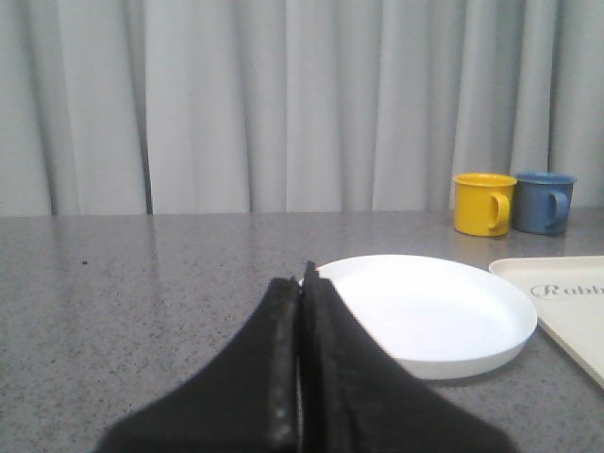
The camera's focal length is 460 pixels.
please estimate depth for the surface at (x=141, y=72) ~27.4 in
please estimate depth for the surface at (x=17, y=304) ~16.6 in
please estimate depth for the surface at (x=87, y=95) ~26.8 in
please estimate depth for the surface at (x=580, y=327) ~14.0 in
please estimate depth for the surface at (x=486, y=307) ~15.3 in
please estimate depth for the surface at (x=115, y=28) ~26.1 in
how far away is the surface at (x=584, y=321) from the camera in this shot ~14.4 in
